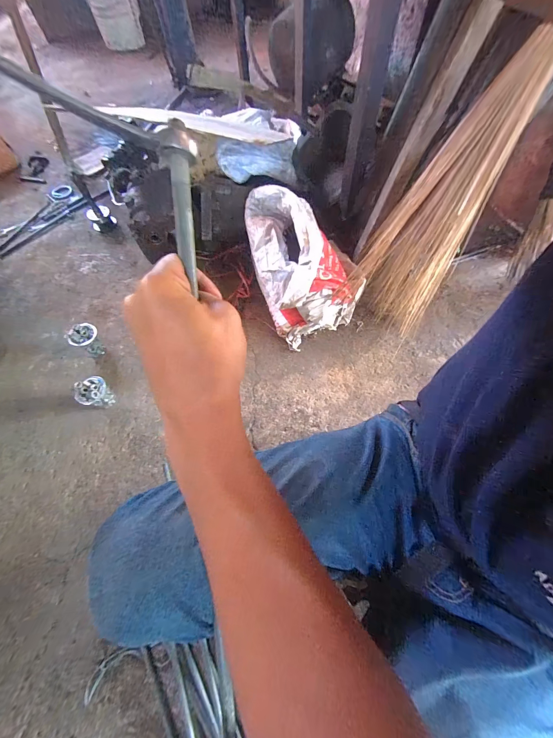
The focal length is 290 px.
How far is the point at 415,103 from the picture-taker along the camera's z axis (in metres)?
0.72

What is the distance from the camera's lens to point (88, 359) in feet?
2.85

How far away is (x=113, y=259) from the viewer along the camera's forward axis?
105.8 cm

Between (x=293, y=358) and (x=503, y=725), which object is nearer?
(x=503, y=725)

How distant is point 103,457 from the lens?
742mm

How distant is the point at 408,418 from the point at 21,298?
1.24 m

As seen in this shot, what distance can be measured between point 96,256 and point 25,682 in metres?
1.15

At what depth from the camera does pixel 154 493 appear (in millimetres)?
278

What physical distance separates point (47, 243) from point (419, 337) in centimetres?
137.6

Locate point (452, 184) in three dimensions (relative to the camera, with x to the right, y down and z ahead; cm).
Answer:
(41.0, -42.8, 67.2)

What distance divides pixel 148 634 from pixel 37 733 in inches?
25.68

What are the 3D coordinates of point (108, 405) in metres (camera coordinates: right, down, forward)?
(-0.458, 0.100, 0.789)

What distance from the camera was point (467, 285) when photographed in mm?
918

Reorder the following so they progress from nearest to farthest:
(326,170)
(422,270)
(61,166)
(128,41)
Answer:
(422,270)
(326,170)
(61,166)
(128,41)

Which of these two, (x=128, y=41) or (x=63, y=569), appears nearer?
(x=63, y=569)

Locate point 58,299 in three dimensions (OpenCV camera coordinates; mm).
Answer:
(-737, -235, 975)

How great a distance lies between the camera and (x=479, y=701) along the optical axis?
0.796ft

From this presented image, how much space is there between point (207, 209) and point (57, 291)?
594 mm

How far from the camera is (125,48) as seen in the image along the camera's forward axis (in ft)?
5.82

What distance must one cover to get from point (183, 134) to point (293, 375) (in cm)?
65.9

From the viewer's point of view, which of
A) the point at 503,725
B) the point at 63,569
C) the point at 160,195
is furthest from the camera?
the point at 160,195

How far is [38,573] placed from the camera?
2.089ft

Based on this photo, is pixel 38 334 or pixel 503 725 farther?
pixel 38 334
